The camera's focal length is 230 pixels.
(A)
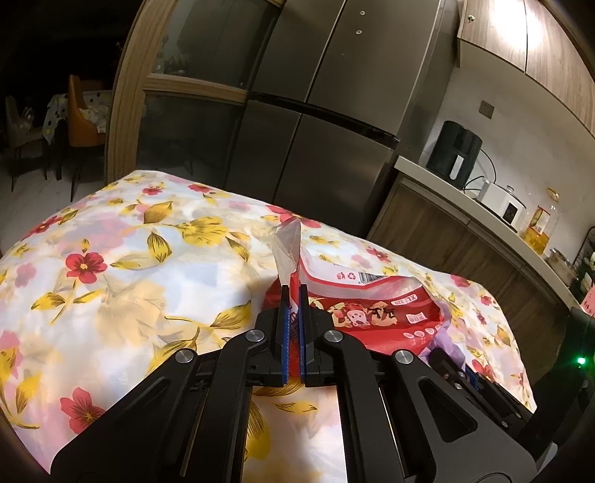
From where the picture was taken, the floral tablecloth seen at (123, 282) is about 13.5 centimeters away.
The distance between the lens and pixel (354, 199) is 73.0 centimeters.
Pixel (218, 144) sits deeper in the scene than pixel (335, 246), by 74.5 centimeters.
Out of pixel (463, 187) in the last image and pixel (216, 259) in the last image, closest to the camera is pixel (216, 259) in the last image.
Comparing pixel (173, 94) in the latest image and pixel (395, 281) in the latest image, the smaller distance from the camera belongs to pixel (395, 281) in the latest image.
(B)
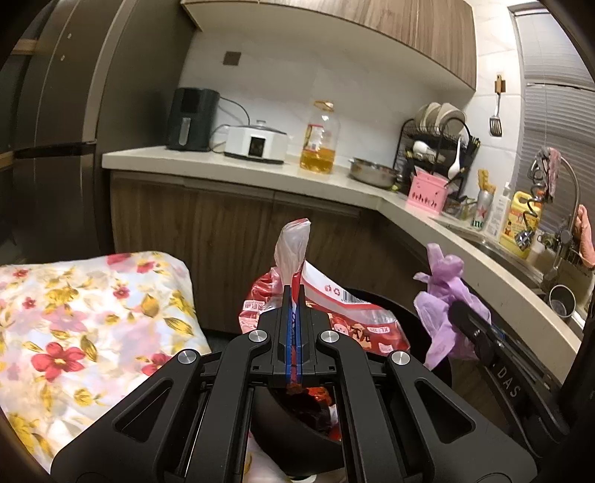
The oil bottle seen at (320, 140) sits 94.0 centimeters from the camera.
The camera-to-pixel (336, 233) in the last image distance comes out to 76.0 centimeters.
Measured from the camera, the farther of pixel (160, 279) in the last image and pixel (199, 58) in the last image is pixel (199, 58) in the last image.
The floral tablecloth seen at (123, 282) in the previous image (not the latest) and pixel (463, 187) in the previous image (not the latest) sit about 122.6 centimeters from each other.
